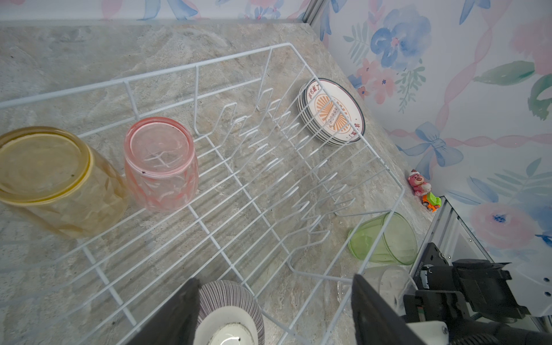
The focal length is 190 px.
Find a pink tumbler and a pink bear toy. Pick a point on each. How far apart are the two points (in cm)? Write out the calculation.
Pink tumbler: pixel (159, 152), depth ≈ 19.4 cm
Pink bear toy: pixel (417, 181), depth ≈ 54.5 cm
Gap across the image ≈ 52.3 cm
Depth gap = 54.5 - 19.4 = 35.1 cm
Straight-line distance = sqrt(gap across the image^2 + depth gap^2) = sqrt(52.3^2 + 35.1^2) = 63.0 cm
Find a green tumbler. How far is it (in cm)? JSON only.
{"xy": [397, 246], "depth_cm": 32.4}
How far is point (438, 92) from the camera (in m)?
0.53
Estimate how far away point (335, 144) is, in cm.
45.5
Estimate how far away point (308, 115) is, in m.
0.43
